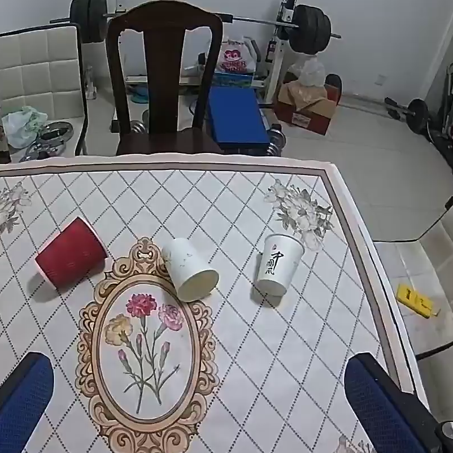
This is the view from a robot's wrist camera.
<question>From this camera angle, which side of the flower medallion at (148, 352) should you avoid searching to find the printed white cup at (278, 265): left or right?</question>
<answer>left</answer>
<question>Suppose the image is mirrored so that its top and bottom trade places. Is the red cup at (70, 253) then on the left or right side?</question>
<answer>left</answer>
<question>If the red cup at (70, 253) were packed so it is in the same image column as the flower medallion at (148, 352), would that mean pushing it left?</question>
<answer>no</answer>
